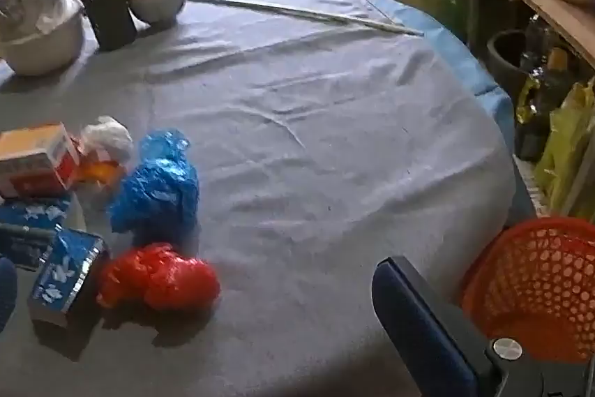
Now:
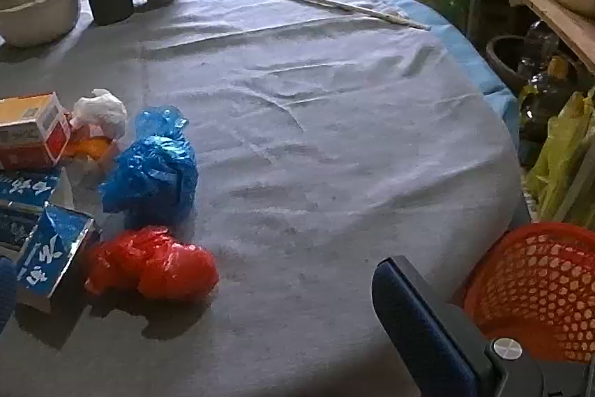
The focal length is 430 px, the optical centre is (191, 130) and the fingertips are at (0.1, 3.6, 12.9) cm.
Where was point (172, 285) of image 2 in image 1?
[175, 296]
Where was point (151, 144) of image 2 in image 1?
[153, 167]
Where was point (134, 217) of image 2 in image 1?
[140, 235]
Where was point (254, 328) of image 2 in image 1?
[256, 333]
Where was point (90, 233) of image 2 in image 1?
[100, 252]
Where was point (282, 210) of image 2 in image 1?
[280, 221]
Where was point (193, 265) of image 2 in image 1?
[194, 277]
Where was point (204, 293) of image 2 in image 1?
[207, 303]
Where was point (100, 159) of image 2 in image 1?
[108, 182]
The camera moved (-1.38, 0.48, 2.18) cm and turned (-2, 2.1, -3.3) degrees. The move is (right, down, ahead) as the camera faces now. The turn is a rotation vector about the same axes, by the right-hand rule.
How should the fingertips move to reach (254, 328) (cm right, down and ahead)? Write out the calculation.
Same point in image 1: (256, 333)
Lens distortion: large, but it mostly cancels out here
Without the rotation = (256, 333) rotated by (2, -2.1, 3.3) degrees = (228, 317)
Shift in x = 228 - 254 = -26 px
Pixels from centre = 228 - 191 = 37 px
Depth = (focal length * move right - pixels from centre * move ahead) / shift = (430 * (-1.38) - 37 * 2.18) / (-26) = (-593.4 - 80.66) / (-26) = -674.06 / (-26) = 25.9 cm
Right of the camera ≈ 4.1 cm
Down from the camera ≈ 12.9 cm
From the fingertips = (right, down, depth) - fingertips = (4.1, 12.9, 25.9) - (0.1, 3.6, 12.9) = (4.0, 9.3, 13.0) cm
Between the fingers? no
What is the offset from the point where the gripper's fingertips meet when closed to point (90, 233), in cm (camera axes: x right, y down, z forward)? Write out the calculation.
Same point in image 1: (100, 252)
Lens distortion: small
Without the rotation = (100, 252) rotated by (2, -2.1, 3.3) degrees = (78, 231)
Shift in x = 78 - 90 = -12 px
Pixels from centre = 78 - 191 = -113 px
Depth = (focal length * move right - pixels from centre * move ahead) / shift = (430 * (-1.38) - (-113) * 2.18) / (-12) = (-593.4 - (-246.34)) / (-12) = -347.06 / (-12) = 28.9 cm
Right of the camera ≈ -7.0 cm
Down from the camera ≈ 7.2 cm
From the fingertips = (right, down, depth) - fingertips = (-7.0, 7.2, 28.9) - (0.1, 3.6, 12.9) = (-7.1, 3.6, 16.0) cm
Between the fingers? no
